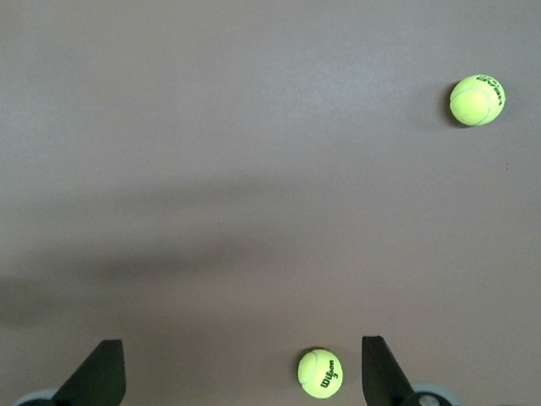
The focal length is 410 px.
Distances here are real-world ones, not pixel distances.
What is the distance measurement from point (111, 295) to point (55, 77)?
33.7 cm

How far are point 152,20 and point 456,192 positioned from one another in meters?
0.500

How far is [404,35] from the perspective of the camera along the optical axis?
552 mm

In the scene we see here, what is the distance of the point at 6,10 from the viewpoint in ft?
1.844

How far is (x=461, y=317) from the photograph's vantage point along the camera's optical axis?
0.626 m

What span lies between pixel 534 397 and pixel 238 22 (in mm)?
736

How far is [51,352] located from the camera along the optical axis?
0.658 metres

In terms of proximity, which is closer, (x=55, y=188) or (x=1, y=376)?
(x=55, y=188)

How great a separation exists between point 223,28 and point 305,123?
0.174 metres

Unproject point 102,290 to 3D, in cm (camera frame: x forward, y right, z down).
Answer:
(63.6, -26.5, 13.7)

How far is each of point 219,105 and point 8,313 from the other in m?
0.475

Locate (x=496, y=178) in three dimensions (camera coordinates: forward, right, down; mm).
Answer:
(585, 329, -36)

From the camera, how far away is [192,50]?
565 mm

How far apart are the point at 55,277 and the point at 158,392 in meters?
0.249

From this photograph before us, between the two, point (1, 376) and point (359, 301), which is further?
point (1, 376)

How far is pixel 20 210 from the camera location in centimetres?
61.6

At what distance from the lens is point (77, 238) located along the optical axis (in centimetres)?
62.1

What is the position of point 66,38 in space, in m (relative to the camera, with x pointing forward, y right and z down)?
(0.567, -0.290, -0.234)

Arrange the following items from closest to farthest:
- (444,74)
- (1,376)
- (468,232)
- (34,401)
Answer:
(34,401), (444,74), (468,232), (1,376)

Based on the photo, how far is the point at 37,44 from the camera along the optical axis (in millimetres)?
569

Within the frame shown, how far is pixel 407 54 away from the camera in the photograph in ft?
1.827

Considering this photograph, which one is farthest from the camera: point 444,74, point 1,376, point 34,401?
point 1,376

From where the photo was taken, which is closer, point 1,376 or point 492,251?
point 492,251
